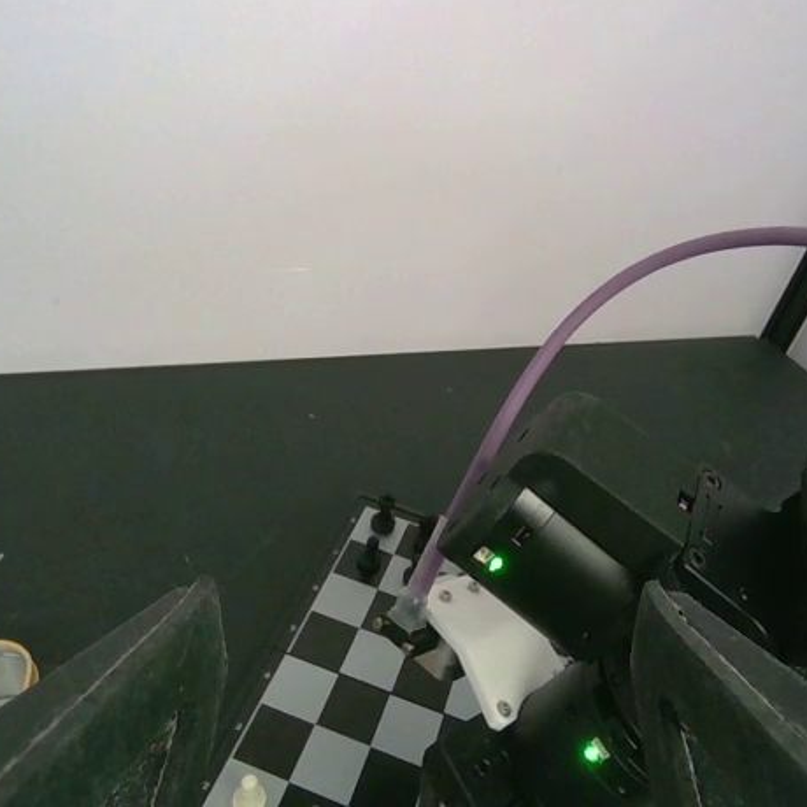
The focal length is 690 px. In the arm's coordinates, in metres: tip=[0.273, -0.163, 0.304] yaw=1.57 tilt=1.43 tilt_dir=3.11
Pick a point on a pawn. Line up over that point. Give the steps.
Pawn: pixel (367, 562)
Where the gripper would land: below the picture
Gap right in the picture ≈ 0.007 m
Gap up in the picture ≈ 0.249 m
Picture right, in the arm's axes = (cos(yaw), sin(yaw)) = (cos(1.57), sin(1.57)) = (0.001, 1.000)
Picture up, in the arm's axes = (-sin(yaw), cos(yaw)) = (-1.000, 0.001)
Move = gap right * picture right + gap up * picture up = 0.007 * (0.001, 1.000) + 0.249 * (-1.000, 0.001) = (-0.249, 0.007) m
New position = tip + move = (0.273, -0.163) + (-0.249, 0.007) = (0.024, -0.156) m
Distance to move = sqrt((-0.249)^2 + 0.007^2) = 0.249 m
Lined up to begin with (within 0.02 m)? 0.249 >= 0.02, so no
